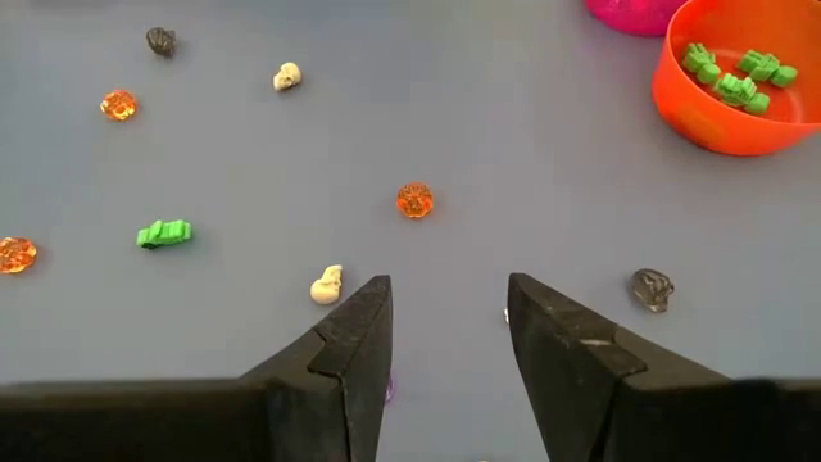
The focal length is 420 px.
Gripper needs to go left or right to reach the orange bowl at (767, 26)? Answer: right
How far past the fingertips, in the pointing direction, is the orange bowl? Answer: approx. 0.223 m
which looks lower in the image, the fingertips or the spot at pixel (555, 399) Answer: the spot at pixel (555, 399)
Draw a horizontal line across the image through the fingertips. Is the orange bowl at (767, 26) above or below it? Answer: above
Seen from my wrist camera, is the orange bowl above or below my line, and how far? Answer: 0.087 m up
